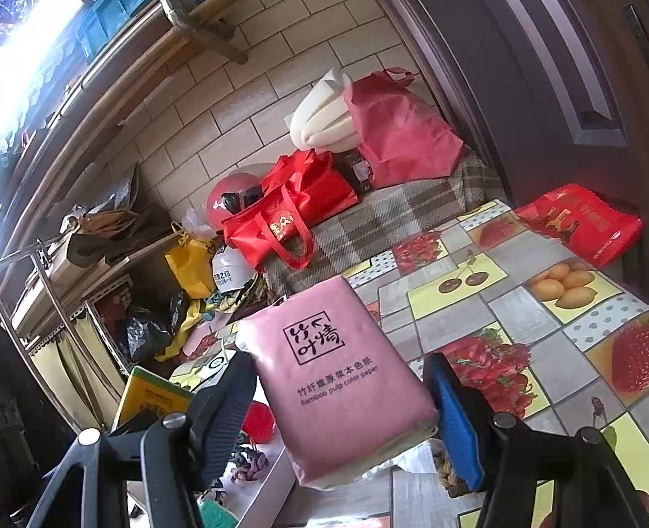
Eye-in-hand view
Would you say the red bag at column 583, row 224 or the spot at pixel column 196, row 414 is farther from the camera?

red bag at column 583, row 224

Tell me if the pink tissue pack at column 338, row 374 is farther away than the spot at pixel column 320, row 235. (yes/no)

no

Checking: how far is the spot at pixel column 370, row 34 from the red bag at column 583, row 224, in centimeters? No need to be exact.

101

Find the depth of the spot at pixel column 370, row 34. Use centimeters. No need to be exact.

100

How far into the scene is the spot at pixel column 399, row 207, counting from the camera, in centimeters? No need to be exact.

84

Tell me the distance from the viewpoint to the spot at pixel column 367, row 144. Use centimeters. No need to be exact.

81

